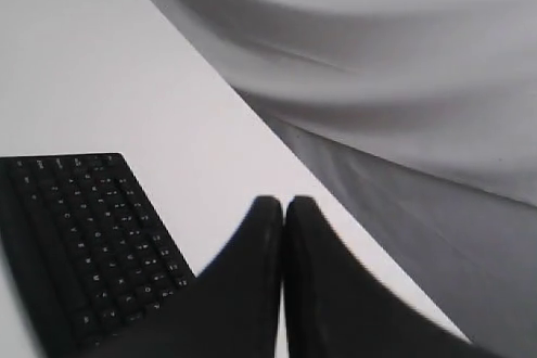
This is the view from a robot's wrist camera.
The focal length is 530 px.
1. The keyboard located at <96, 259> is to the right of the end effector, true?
No
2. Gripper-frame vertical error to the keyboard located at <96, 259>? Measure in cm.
Down by 21.4 centimeters
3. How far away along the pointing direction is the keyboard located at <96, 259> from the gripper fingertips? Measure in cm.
30.2 centimeters
